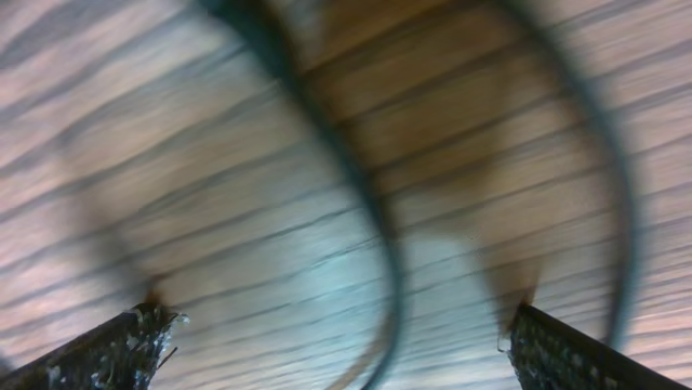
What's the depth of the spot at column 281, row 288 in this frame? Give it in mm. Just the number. 88
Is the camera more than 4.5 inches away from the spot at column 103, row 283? No.
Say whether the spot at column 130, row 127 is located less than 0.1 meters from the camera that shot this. Yes.
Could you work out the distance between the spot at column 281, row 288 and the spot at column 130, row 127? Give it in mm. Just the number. 49
